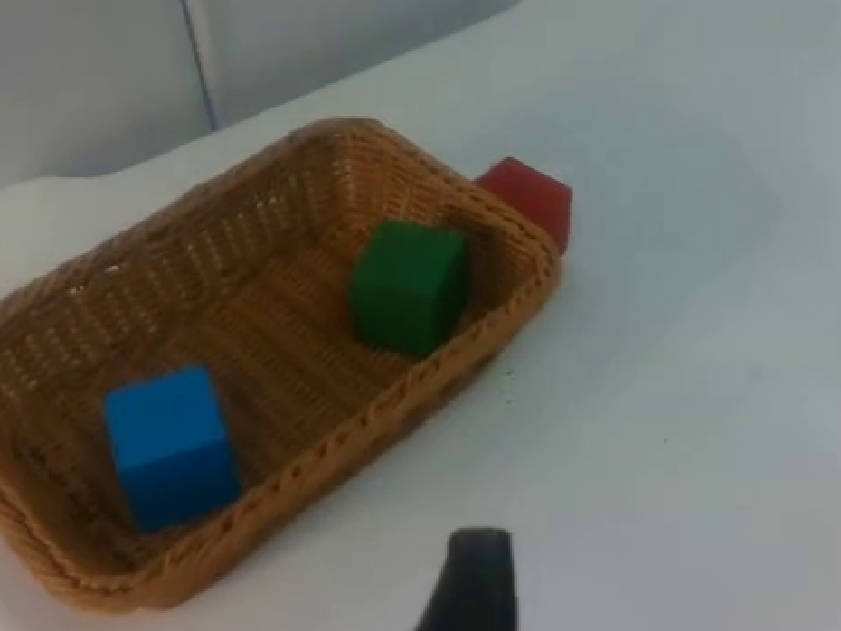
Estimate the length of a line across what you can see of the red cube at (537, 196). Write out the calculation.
Real span ≈ 5.4 cm
Endpoints: (498, 164), (569, 223)
Span in the image = sqrt((569 - 498)^2 + (223 - 164)^2) = 92 px
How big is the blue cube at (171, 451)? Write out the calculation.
Real span ≈ 6.8 cm
Endpoints: (149, 380), (192, 518)
Span in the image = sqrt((192 - 149)^2 + (518 - 380)^2) = 145 px
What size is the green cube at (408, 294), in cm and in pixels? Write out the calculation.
Real span ≈ 6.8 cm
Endpoints: (398, 351), (420, 226)
Span in the image = sqrt((420 - 398)^2 + (351 - 226)^2) = 127 px
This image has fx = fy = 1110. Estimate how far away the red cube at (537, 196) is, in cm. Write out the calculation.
Distance = focal length * real span / span in the image = 1110 * 5.4 / 92 = 65.2 cm
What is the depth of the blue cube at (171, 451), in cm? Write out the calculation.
Distance = focal length * real span / span in the image = 1110 * 6.8 / 145 = 52.1 cm
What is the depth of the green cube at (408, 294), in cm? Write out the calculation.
Distance = focal length * real span / span in the image = 1110 * 6.8 / 127 = 59.4 cm
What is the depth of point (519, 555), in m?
0.52
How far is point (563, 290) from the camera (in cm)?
64.3
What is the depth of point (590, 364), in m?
0.60
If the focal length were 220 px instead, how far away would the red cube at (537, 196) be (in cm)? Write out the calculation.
Distance = focal length * real span / span in the image = 220 * 5.4 / 92 = 12.9 cm
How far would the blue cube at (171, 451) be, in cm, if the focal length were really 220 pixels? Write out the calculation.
Distance = focal length * real span / span in the image = 220 * 6.8 / 145 = 10.3 cm
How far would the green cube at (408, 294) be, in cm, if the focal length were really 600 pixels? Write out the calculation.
Distance = focal length * real span / span in the image = 600 * 6.8 / 127 = 32.1 cm
